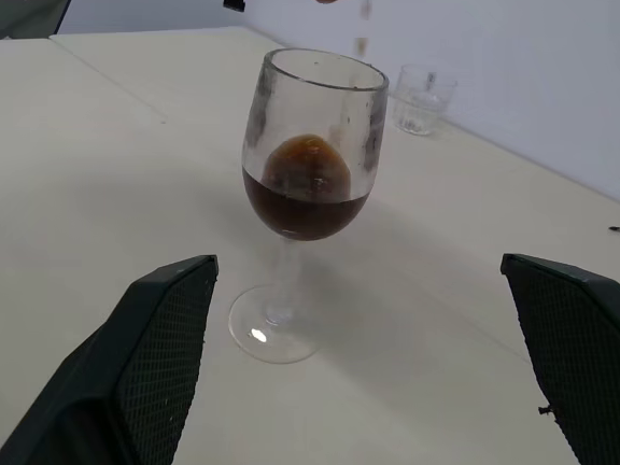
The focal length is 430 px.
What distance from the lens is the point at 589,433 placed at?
72mm

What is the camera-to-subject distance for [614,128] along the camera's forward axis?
55.7cm

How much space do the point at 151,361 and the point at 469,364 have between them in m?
0.272

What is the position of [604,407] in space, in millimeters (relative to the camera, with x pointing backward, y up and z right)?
(-68, -29, 48)

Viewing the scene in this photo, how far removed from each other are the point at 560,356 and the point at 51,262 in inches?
12.12

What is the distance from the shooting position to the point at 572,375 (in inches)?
3.02

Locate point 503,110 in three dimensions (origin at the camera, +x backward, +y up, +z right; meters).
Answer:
(-0.634, 0.185, 0.293)

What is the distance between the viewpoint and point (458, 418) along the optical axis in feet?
0.850

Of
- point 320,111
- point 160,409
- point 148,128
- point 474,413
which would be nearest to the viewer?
point 160,409

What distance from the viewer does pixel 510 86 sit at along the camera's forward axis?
613 mm

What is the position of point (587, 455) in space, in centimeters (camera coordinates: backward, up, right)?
(-7.3, -3.9, 4.8)

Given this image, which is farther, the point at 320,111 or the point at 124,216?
the point at 124,216

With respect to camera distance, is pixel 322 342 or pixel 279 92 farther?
pixel 322 342

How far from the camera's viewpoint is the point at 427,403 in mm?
263

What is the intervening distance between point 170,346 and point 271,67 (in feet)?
0.495

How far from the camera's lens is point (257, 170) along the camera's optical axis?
0.208 meters

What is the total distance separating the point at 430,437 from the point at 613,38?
547 millimetres

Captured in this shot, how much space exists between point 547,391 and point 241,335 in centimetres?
21.3

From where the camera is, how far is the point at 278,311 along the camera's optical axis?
0.969ft

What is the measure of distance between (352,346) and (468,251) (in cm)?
17.8

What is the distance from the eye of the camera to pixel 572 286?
2.98 inches

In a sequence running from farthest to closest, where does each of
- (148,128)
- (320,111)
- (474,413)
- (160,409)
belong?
1. (148,128)
2. (474,413)
3. (320,111)
4. (160,409)

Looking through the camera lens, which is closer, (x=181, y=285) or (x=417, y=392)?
(x=181, y=285)
